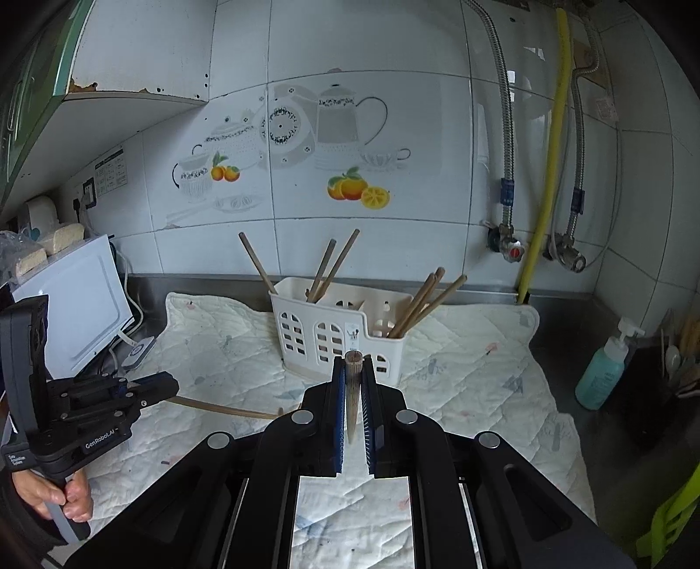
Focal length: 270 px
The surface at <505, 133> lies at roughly 0.29 m from the camera.
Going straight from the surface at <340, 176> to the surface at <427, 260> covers 0.20 m.
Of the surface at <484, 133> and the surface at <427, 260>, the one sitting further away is the surface at <427, 260>.
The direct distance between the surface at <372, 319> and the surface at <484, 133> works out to 0.34 m.
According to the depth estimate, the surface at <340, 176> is 0.40 m from the camera.
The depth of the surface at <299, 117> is 0.36 m.
